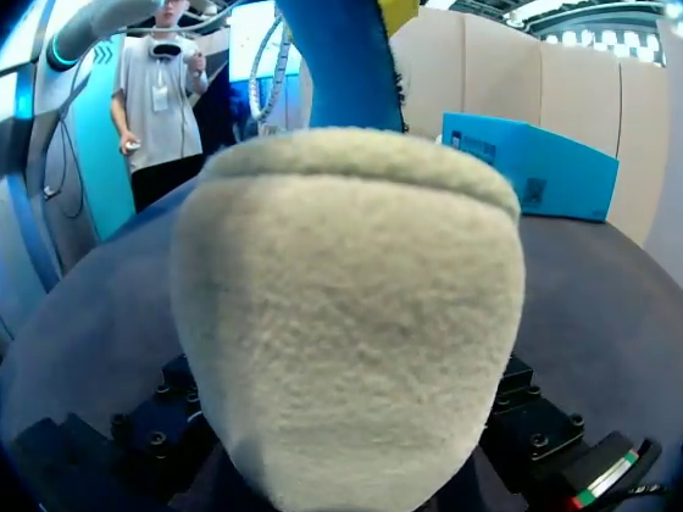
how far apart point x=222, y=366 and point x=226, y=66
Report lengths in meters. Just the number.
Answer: 2.144
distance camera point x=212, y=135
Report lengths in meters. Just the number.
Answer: 1.653
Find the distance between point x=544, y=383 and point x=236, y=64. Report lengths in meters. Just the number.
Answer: 2.072
